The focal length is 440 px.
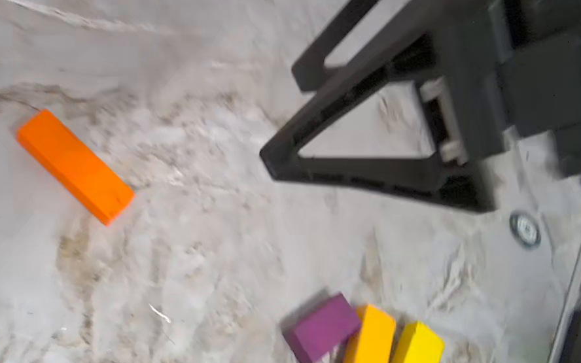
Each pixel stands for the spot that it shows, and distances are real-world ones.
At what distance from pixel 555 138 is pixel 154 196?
252mm

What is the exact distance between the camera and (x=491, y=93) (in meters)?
0.142

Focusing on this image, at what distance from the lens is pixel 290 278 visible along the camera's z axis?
0.367 meters

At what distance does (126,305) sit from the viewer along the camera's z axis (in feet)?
0.920

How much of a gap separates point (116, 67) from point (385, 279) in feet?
0.959

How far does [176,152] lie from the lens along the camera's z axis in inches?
14.24

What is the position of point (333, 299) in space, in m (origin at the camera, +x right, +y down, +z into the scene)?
(0.032, 0.089, 0.362)

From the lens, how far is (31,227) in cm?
26.8

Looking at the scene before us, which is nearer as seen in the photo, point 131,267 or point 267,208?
point 131,267

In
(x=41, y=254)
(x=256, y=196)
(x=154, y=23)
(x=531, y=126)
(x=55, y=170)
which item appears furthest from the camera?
(x=154, y=23)

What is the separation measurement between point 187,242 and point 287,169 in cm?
16.8

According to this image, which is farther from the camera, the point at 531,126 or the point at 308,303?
the point at 308,303

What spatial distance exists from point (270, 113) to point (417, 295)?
0.206 metres

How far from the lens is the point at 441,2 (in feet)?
0.461

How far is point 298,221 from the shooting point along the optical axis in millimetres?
398

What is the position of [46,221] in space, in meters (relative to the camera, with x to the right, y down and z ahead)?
(-0.168, 0.024, 0.276)

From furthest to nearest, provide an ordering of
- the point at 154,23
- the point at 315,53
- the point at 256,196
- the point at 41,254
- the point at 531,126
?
the point at 154,23 > the point at 256,196 > the point at 41,254 > the point at 315,53 > the point at 531,126

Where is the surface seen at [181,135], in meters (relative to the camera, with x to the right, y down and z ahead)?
(-0.092, -0.035, 0.371)

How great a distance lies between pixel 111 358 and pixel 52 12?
0.273 m

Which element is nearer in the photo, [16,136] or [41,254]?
[41,254]

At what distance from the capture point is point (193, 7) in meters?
0.447

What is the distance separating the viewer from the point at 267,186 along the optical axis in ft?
1.301

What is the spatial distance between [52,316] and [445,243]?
1.244 feet
